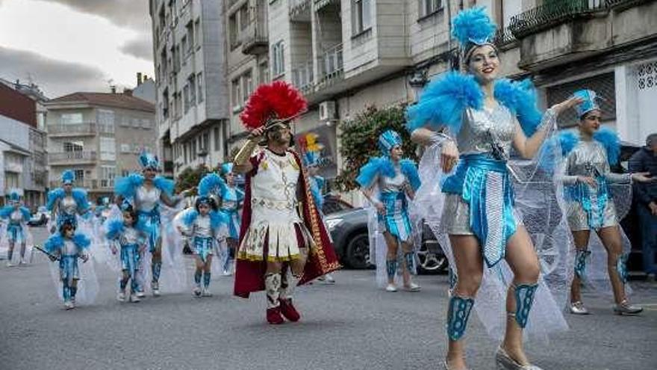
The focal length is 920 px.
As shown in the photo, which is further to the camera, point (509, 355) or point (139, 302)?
point (139, 302)

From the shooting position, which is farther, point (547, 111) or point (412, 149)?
point (412, 149)

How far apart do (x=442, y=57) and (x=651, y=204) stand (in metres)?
13.7

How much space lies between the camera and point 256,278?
29.6 ft

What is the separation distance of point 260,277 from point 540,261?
3354 mm

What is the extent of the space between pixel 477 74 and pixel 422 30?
19513 millimetres

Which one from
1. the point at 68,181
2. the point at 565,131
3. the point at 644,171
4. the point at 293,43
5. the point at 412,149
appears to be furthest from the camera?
the point at 293,43

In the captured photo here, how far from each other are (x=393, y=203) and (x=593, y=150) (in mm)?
3483

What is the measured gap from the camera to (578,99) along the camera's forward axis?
6.18m

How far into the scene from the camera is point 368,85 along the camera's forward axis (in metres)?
28.7

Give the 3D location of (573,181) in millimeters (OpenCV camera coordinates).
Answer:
(2300, -35, 8688)

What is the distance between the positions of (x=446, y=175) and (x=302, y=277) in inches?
140

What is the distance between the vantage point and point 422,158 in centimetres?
615

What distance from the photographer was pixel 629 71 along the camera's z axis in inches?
684

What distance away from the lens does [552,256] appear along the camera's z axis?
6496 mm

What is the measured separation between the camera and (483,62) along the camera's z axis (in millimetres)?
5809

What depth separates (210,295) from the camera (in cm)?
1215

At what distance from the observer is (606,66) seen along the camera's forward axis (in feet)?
59.0

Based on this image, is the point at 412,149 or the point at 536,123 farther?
the point at 412,149

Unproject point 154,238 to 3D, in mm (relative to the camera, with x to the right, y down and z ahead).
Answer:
(-2308, 702, 12227)

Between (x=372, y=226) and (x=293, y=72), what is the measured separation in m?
23.0

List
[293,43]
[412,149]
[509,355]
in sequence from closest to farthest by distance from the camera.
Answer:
[509,355], [412,149], [293,43]

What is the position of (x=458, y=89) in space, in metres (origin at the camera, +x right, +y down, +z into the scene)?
(0.79, -0.59, 5.66)
